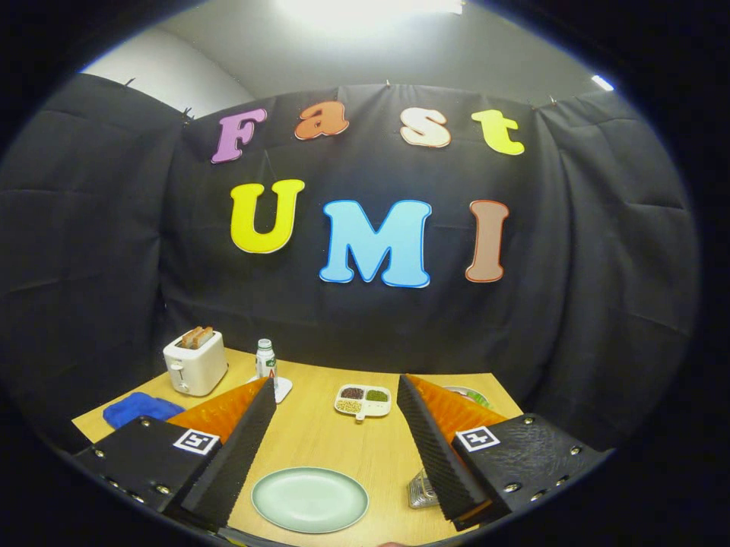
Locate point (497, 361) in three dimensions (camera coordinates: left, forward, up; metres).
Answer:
(-0.510, 0.787, -0.364)

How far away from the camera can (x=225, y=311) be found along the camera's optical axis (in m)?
0.911

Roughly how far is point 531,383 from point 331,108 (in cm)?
152.3

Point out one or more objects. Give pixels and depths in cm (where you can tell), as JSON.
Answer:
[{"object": "pale green plate", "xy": [309, 499]}, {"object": "small white divided tray", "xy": [363, 402], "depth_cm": 62.7}, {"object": "wooden table", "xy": [327, 440], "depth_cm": 45.9}, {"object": "small bottle", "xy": [266, 358], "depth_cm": 60.3}]

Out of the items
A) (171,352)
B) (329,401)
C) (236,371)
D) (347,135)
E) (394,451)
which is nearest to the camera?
(394,451)

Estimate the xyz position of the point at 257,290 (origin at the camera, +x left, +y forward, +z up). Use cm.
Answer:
(40.7, 88.4, -7.3)

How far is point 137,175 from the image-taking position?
2.502 ft

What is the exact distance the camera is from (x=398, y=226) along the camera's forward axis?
795 millimetres

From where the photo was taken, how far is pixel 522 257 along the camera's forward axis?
29.61 inches

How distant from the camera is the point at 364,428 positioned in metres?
0.518

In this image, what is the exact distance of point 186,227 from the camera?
3.034ft

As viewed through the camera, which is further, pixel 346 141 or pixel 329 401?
pixel 346 141

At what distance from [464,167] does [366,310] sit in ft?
2.215

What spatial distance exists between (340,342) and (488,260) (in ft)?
1.998

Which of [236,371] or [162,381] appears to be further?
[236,371]

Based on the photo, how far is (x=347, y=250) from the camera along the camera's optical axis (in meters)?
0.823

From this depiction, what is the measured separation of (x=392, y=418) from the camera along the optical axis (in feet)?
1.868

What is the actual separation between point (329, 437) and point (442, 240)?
0.731 meters
